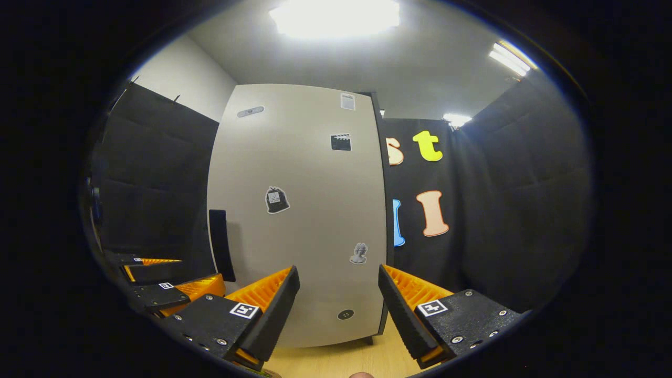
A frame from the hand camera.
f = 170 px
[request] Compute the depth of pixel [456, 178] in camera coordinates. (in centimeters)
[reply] That's 91.8 centimeters.
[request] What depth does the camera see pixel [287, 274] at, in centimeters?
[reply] About 12.2 centimeters from the camera.
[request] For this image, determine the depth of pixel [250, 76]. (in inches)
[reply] The camera is 55.9 inches from pixel [250, 76].
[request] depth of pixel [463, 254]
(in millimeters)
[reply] Estimated at 749 millimeters.
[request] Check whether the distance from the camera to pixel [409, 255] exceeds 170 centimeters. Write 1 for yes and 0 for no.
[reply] 0
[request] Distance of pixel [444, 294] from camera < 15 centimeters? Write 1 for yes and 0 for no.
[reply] 1
